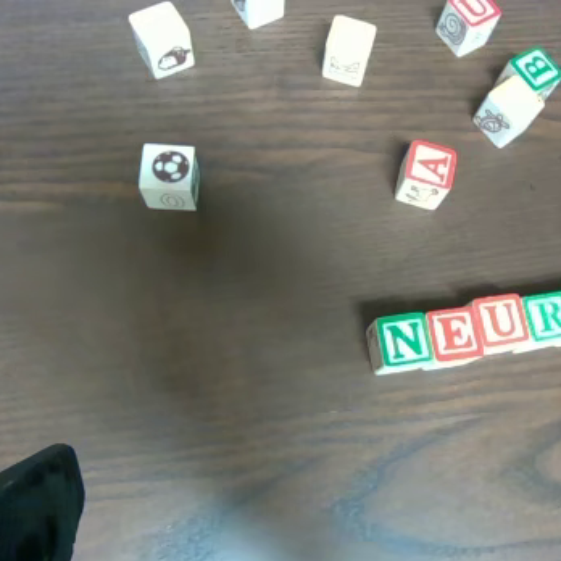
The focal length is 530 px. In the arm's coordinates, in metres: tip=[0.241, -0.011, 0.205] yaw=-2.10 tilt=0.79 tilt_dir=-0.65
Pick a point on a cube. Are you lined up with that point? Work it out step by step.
Cube: pixel (170, 170)
Where the gripper would land if lowered straight down: (280, 470)
Gap right in the image ≈ -0.074 m
Gap up in the image ≈ 0.166 m
Image right, in the arm's axes = (cos(yaw), sin(yaw)) = (cos(-2.10), sin(-2.10)) = (-0.505, -0.863)
Image up, in the arm's axes = (-sin(yaw), cos(yaw)) = (0.863, -0.505)
Move = gap right · image right + gap up · image up = -0.074 · (-0.505, -0.863) + 0.166 · (0.863, -0.505) = (0.181, -0.020) m
New position = tip + move = (0.241, -0.011) + (0.181, -0.020) = (0.422, -0.031) m
Distance to move = √(0.181² + (-0.020)²) = 0.182 m
Lined up (within 0.02 m)? 0.182 ≥ 0.02, so no
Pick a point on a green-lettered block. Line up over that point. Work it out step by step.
Green-lettered block: pixel (398, 332)
Where the gripper would land if lowered straight down: (280, 470)
Gap right in the image ≈ 0.061 m
Gap up in the image ≈ 0.075 m
Image right, in the arm's axes = (cos(yaw), sin(yaw)) = (cos(-2.10), sin(-2.10)) = (-0.505, -0.863)
Image up, in the arm's axes = (-sin(yaw), cos(yaw)) = (0.863, -0.505)
Move = gap right · image right + gap up · image up = 0.061 · (-0.505, -0.863) + 0.075 · (0.863, -0.505) = (0.034, -0.091) m
New position = tip + move = (0.241, -0.011) + (0.034, -0.091) = (0.275, -0.102) m
Distance to move = √(0.034² + (-0.091)²) = 0.097 m
Lined up already (within 0.02 m)? 0.097 ≥ 0.02, so no
